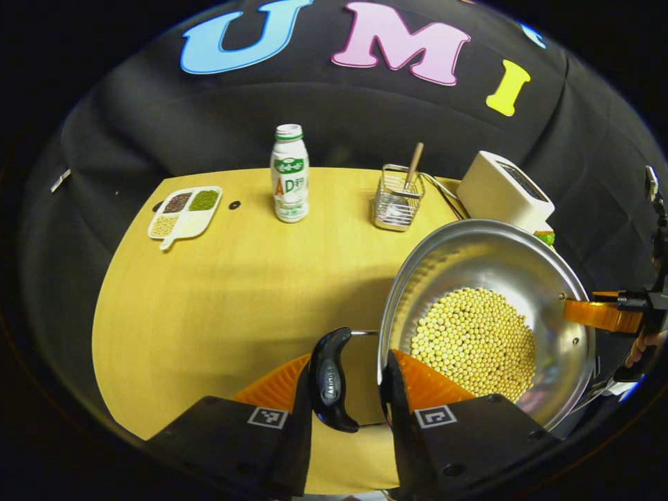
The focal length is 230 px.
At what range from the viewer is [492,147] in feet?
1.957

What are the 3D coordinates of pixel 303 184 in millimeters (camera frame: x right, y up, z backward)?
(-52, 126, -360)

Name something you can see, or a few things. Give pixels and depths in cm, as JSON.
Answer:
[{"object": "white bottle", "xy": [289, 173], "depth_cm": 32.7}, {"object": "yellow table", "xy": [217, 313], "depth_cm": 28.9}, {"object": "steel pot", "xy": [488, 271], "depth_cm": 21.7}]

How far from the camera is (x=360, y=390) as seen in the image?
9.09 inches

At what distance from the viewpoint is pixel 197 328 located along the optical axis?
26.9 centimetres

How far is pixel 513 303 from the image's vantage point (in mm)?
209

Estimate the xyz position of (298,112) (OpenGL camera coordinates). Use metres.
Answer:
(-0.098, 0.405, -0.469)

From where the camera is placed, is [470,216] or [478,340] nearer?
[478,340]

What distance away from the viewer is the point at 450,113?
1.602ft

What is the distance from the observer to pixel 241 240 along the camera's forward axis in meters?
0.384

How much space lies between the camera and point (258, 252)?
0.369 metres

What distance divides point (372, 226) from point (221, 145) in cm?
48.2

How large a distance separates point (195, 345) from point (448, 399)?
1.054ft

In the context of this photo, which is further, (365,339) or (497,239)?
(365,339)

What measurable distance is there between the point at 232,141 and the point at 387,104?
0.436 m

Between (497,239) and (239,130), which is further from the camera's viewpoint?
(239,130)

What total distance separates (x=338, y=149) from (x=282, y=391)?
645mm

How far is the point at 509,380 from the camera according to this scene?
0.479 ft
